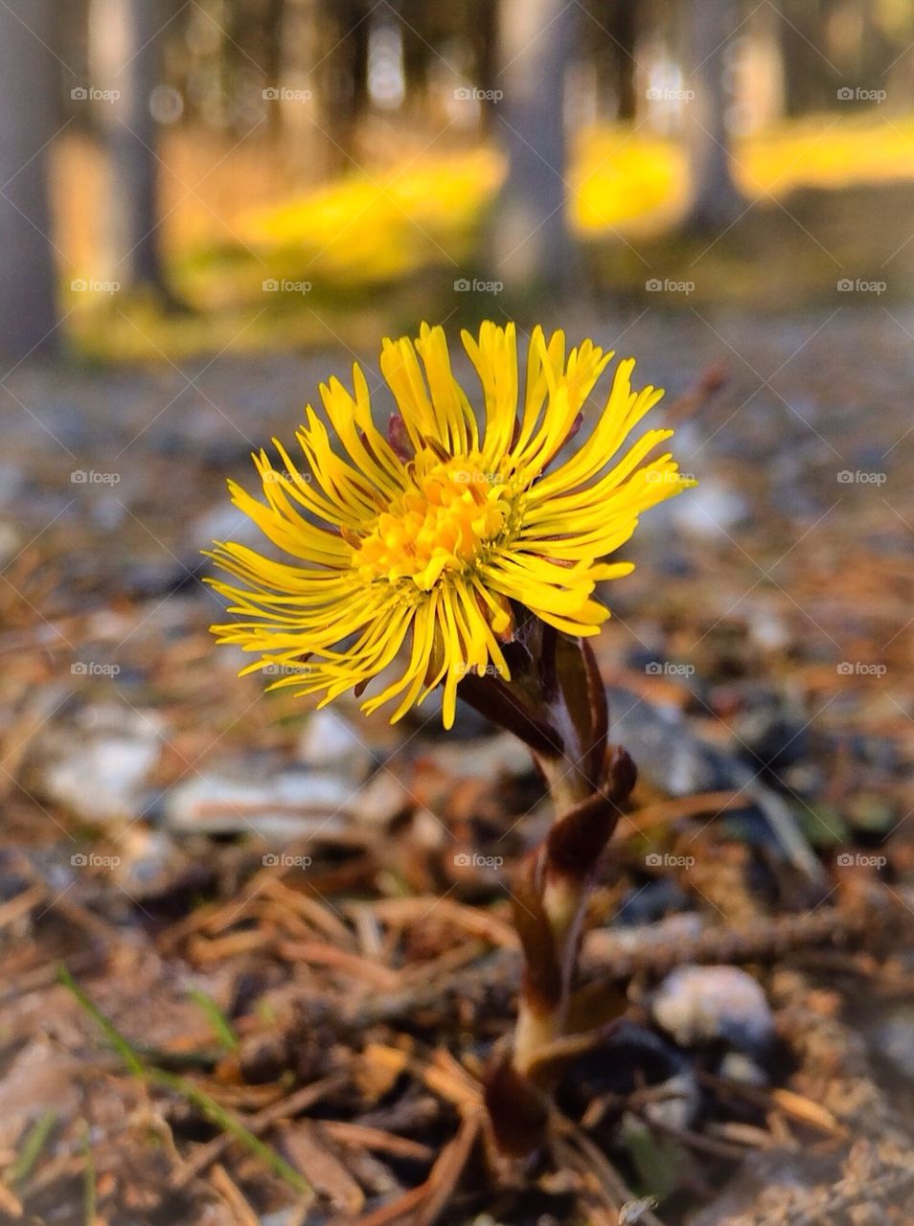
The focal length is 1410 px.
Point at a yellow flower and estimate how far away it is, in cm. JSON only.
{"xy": [443, 517], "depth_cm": 7.7}
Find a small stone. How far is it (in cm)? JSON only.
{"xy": [262, 805], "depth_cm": 11.2}
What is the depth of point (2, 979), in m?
0.105
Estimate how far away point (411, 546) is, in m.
0.078
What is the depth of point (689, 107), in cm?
13.2
